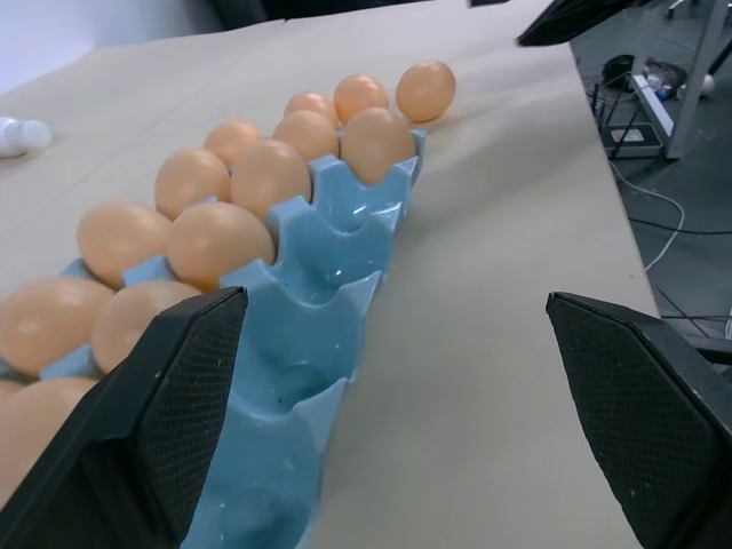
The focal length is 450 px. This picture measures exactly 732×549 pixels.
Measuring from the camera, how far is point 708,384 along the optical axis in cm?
6.1

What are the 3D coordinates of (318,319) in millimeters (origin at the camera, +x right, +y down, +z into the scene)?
(-18, 16, 171)

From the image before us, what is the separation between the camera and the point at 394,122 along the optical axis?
0.241 meters

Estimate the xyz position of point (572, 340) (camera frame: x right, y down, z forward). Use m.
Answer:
(0.044, 0.014, 0.095)

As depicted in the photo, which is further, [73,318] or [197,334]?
[73,318]

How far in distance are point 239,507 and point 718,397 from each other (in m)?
0.128

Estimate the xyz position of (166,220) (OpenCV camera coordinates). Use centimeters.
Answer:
(-9.3, -2.6, 21.1)

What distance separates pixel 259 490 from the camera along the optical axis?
13.8cm

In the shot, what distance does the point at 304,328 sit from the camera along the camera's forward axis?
17.3cm

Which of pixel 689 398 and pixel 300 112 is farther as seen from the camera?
pixel 300 112

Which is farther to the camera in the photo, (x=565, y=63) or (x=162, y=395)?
(x=565, y=63)

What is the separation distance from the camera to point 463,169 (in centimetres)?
28.8

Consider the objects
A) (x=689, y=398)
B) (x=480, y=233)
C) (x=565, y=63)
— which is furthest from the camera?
(x=565, y=63)

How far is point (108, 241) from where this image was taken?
0.193 m

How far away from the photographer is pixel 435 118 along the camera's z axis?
0.337 m

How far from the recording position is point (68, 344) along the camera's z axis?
0.159 m

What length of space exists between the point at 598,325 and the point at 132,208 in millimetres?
195

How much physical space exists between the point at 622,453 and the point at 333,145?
0.205 m

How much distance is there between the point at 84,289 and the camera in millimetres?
170

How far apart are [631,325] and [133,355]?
0.261 ft

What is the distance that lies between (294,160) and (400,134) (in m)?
0.060

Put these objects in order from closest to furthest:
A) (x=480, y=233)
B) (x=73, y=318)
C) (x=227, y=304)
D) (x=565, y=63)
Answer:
1. (x=227, y=304)
2. (x=73, y=318)
3. (x=480, y=233)
4. (x=565, y=63)

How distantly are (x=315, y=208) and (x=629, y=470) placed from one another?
16.0 cm
